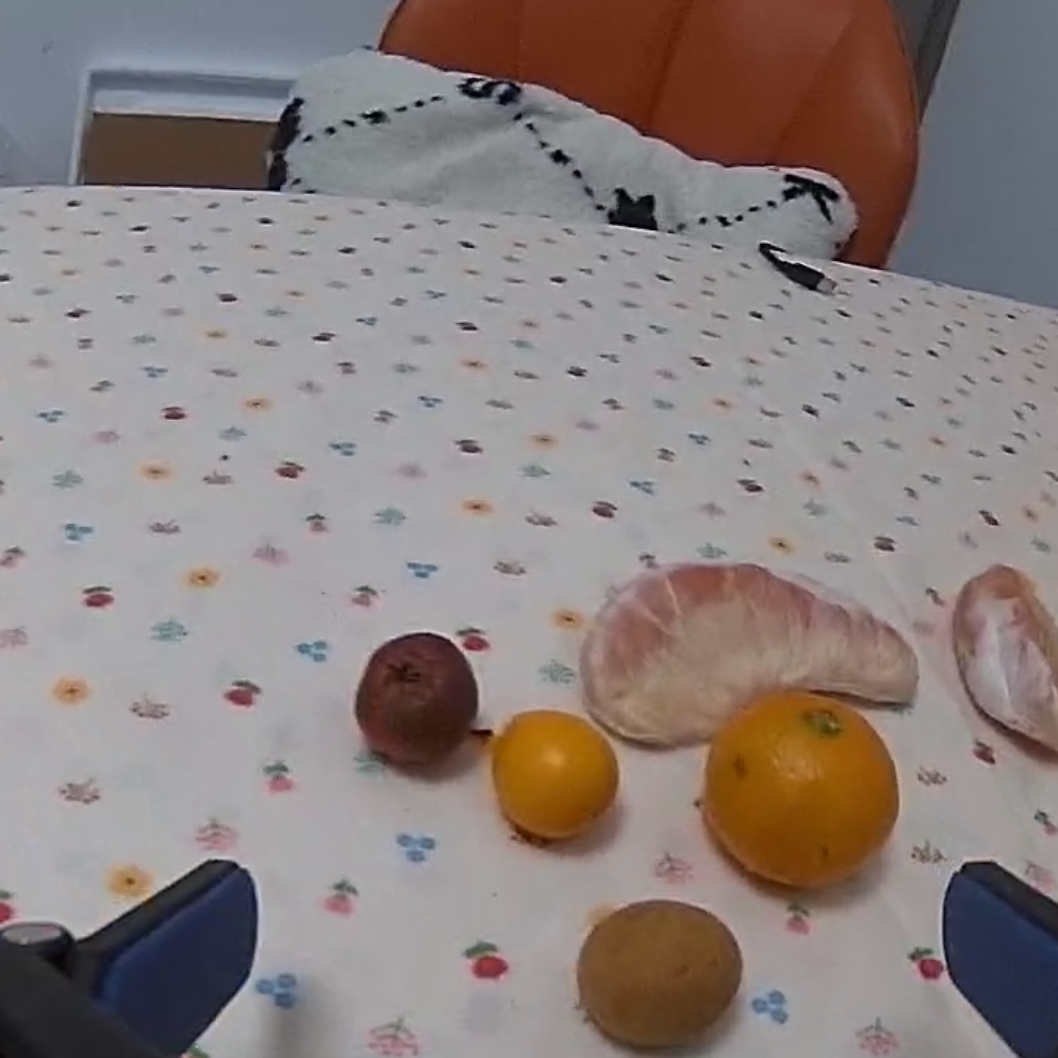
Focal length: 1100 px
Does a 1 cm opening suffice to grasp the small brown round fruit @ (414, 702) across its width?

No

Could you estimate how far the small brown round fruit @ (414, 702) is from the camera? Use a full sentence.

The range from the camera to the small brown round fruit @ (414, 702) is 206 mm.

